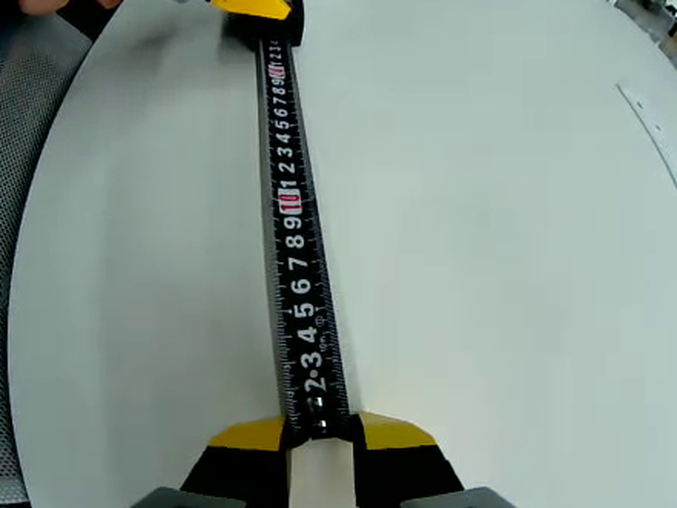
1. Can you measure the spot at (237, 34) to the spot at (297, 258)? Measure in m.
About 0.207m
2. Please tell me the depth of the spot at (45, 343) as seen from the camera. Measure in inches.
About 4.9in
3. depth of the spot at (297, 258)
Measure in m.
About 0.129m
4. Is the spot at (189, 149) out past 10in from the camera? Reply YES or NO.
NO
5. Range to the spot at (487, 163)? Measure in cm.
About 17.4cm
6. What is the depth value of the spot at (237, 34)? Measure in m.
About 0.211m
